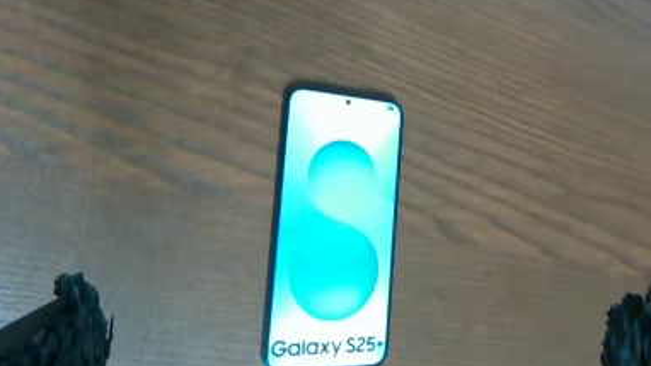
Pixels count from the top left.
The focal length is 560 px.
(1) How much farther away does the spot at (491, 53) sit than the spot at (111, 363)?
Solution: approximately 9.6 centimetres
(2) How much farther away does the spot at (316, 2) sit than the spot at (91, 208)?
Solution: approximately 4.7 centimetres
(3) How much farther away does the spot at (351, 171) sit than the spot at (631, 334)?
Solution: approximately 23.0 centimetres
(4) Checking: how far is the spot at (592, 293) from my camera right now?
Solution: approximately 41.5 centimetres
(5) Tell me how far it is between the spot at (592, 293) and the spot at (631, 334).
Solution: approximately 36.1 centimetres
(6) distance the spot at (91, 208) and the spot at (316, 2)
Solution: approximately 16.7 centimetres
